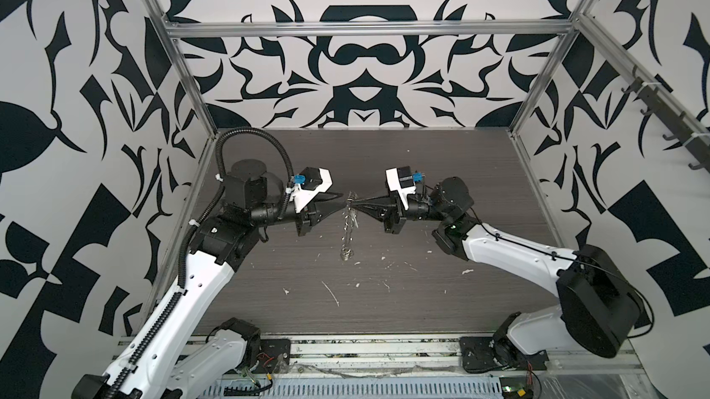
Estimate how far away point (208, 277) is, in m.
0.459
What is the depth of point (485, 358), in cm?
74.7
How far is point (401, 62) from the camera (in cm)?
105.6
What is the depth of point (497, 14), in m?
0.934
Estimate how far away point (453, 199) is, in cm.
58.6
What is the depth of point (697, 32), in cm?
62.5
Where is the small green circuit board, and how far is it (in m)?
(517, 393), 0.716 m
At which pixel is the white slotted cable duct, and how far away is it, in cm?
(431, 385), 72.5 cm
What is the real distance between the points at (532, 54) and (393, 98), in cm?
46.6
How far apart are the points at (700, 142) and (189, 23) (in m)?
1.248
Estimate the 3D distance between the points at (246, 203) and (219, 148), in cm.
10.0
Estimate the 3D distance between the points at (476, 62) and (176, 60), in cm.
96.4
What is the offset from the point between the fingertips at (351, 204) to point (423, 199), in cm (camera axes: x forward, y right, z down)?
-1.4, 14.3, -1.2
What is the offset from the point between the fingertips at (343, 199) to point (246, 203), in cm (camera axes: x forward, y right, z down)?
-12.8, -15.4, -0.9
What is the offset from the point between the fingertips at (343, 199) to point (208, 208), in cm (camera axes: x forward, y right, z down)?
-11.0, -22.2, 0.2
